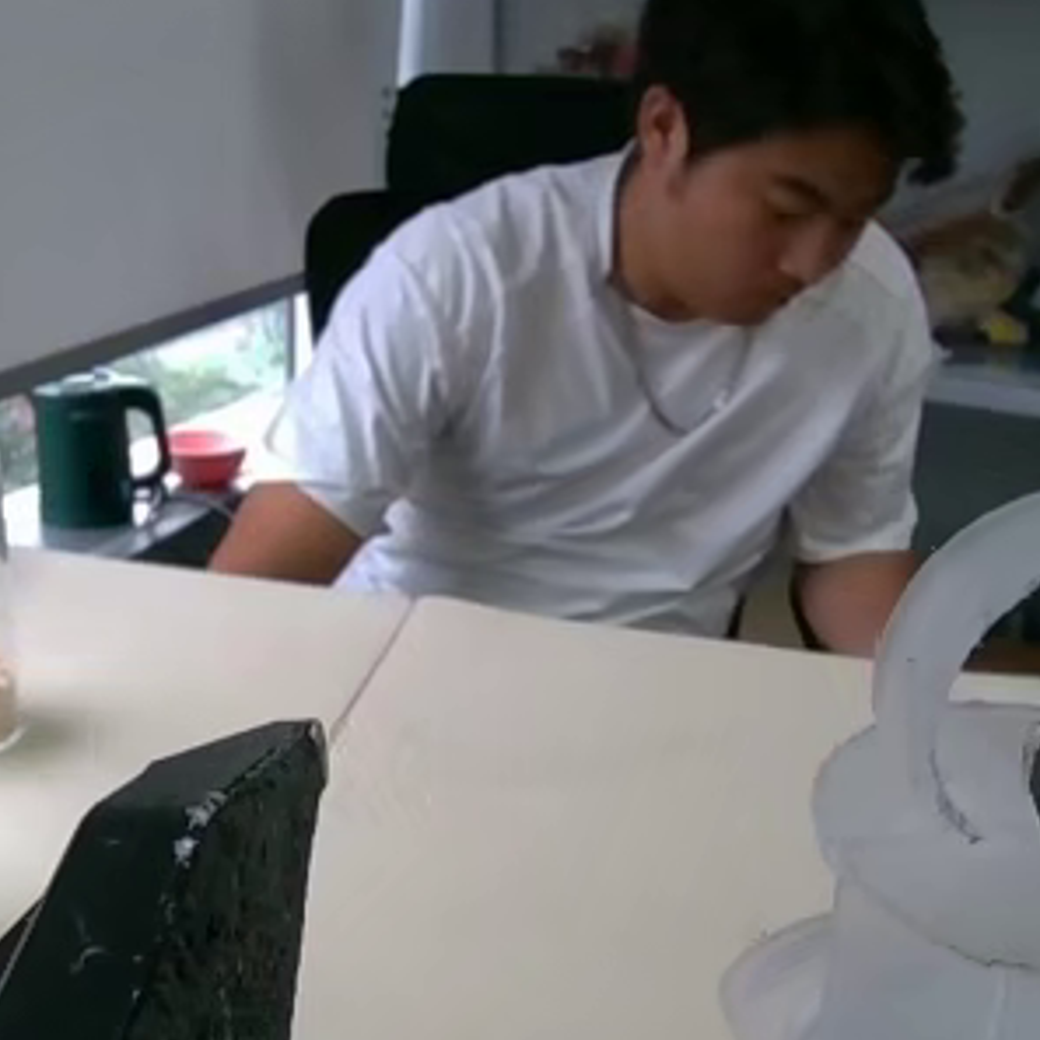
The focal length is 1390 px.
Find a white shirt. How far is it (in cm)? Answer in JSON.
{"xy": [477, 432], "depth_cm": 101.3}
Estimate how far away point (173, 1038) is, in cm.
6.9
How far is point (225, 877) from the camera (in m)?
0.079
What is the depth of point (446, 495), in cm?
104.9
